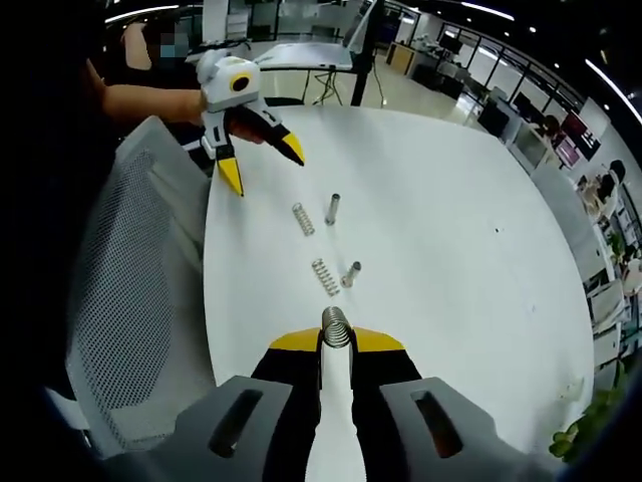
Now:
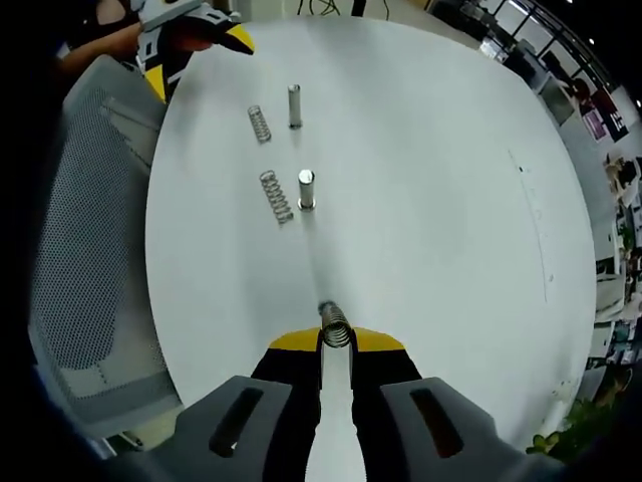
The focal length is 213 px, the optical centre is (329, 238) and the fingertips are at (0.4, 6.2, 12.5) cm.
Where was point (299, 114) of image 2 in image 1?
[334, 214]
